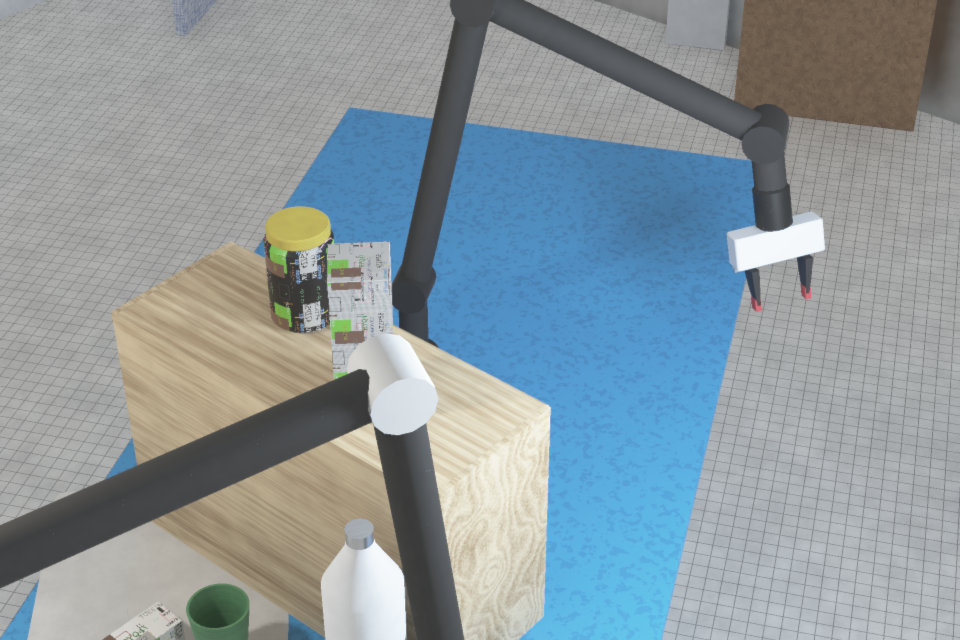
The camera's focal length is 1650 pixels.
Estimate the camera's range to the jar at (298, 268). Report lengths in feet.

6.1 ft

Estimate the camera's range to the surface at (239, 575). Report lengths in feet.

6.8 ft

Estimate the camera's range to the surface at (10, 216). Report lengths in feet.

13.5 ft

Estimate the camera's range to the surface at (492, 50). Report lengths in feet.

15.7 ft

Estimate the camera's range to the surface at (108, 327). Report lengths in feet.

12.3 ft

